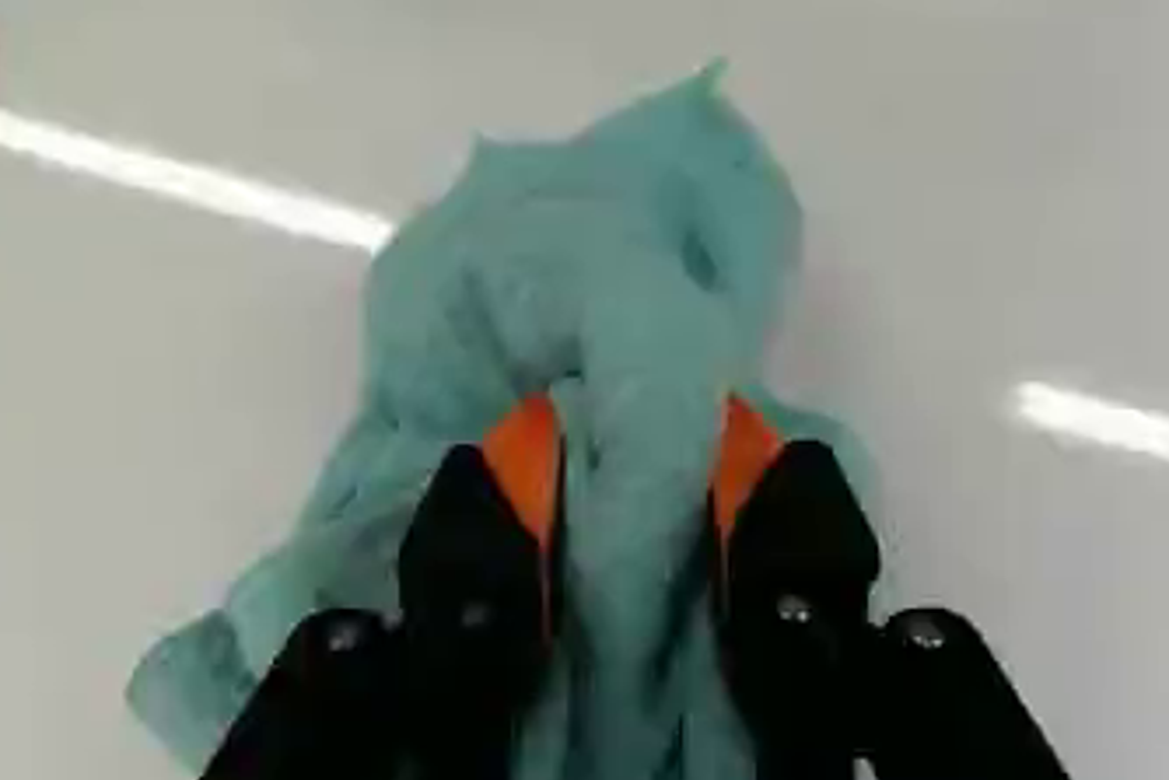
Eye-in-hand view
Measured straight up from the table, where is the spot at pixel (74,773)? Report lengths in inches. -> 0.0 inches.
